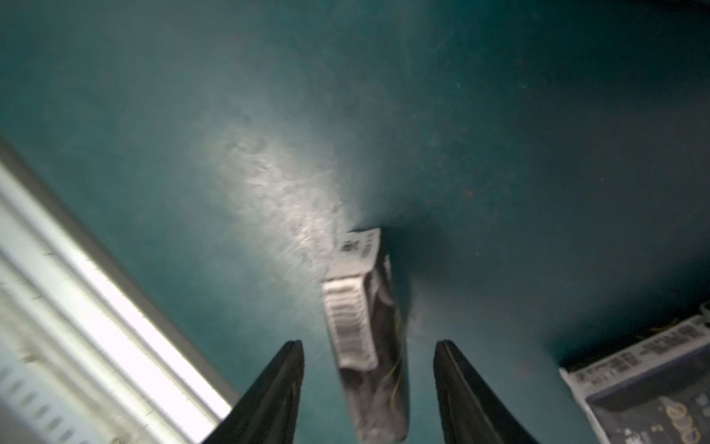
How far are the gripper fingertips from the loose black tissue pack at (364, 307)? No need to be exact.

Around 0.03m to the loose black tissue pack at (364, 307).

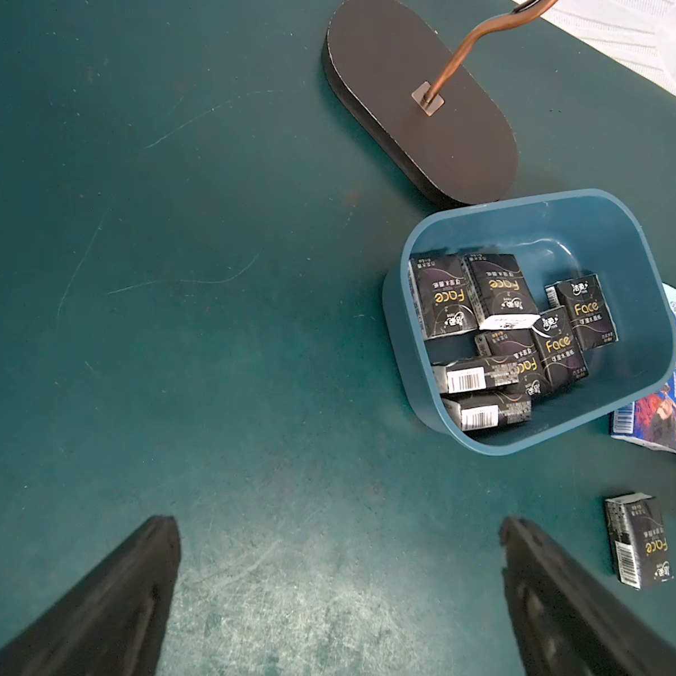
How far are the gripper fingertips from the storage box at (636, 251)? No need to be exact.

Around 0.36m to the storage box at (636, 251).

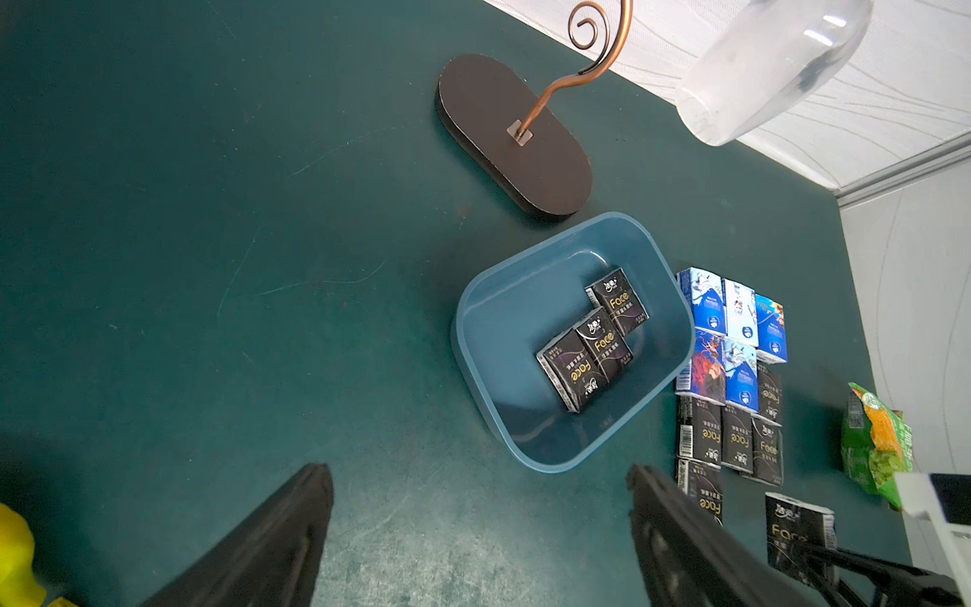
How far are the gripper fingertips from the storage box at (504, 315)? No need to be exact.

Around 0.26m to the storage box at (504, 315).

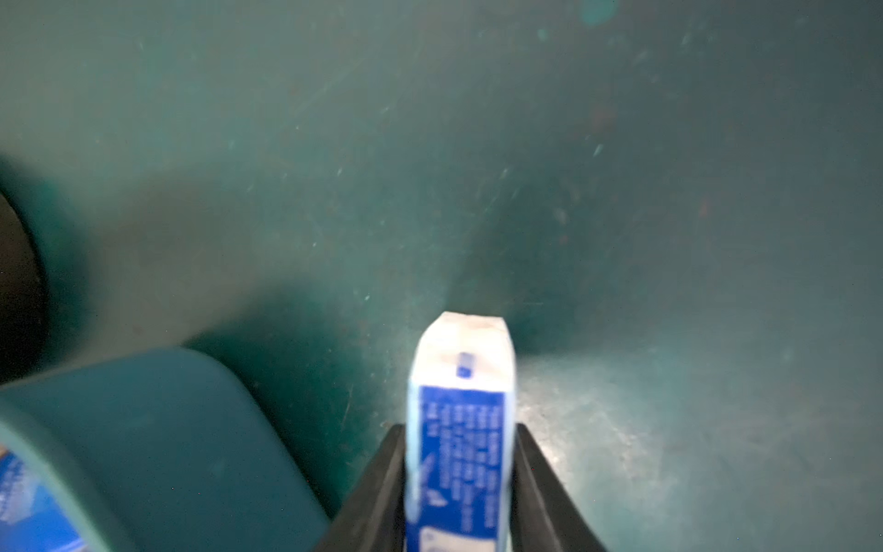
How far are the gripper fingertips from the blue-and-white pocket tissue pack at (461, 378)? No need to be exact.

Around 0.03m to the blue-and-white pocket tissue pack at (461, 378).

